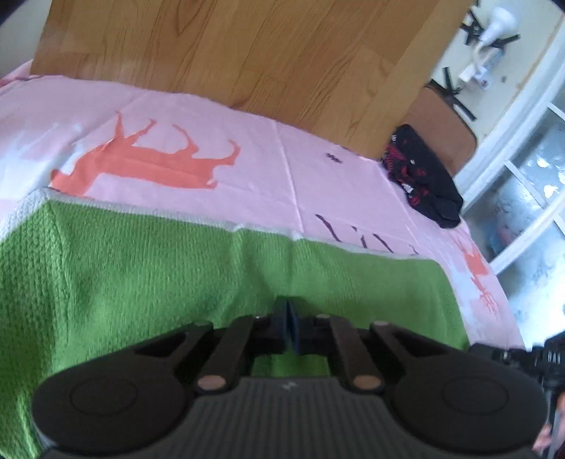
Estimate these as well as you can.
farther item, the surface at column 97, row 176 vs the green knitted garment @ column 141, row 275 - the surface at column 97, row 176
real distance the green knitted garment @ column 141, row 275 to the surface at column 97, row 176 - 11.7cm
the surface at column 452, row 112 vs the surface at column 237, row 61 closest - the surface at column 237, row 61
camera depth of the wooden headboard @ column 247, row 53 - 34.4cm
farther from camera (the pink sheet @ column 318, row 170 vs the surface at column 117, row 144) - the pink sheet @ column 318, row 170
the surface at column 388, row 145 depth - 51.1cm
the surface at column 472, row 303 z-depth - 34.9cm
